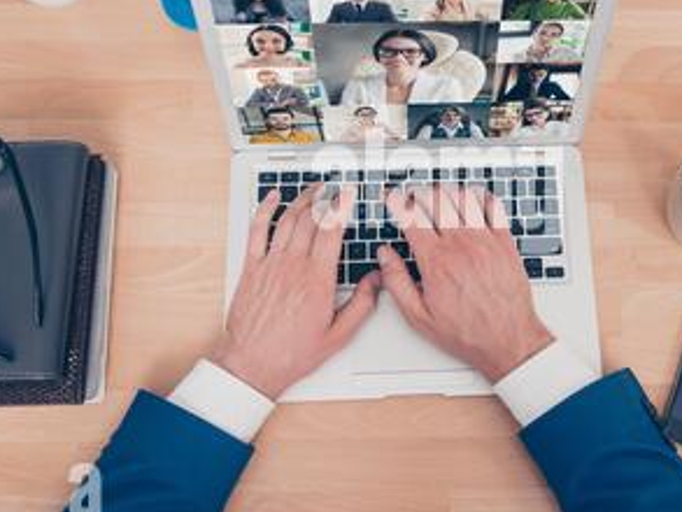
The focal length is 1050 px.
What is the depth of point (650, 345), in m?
0.90
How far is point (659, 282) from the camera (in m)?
0.92
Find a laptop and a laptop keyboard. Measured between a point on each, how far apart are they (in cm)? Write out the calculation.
Laptop: at (415, 119), depth ≈ 89.1 cm
Laptop keyboard: at (380, 226), depth ≈ 90.7 cm
Gap in the image plane ≈ 9.6 cm
Depth gap = 90.7 - 89.1 = 1.6 cm
Distance = √(gap in the image plane² + depth gap²) = √(9.6² + 1.6²) = 9.7 cm
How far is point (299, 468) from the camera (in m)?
0.86
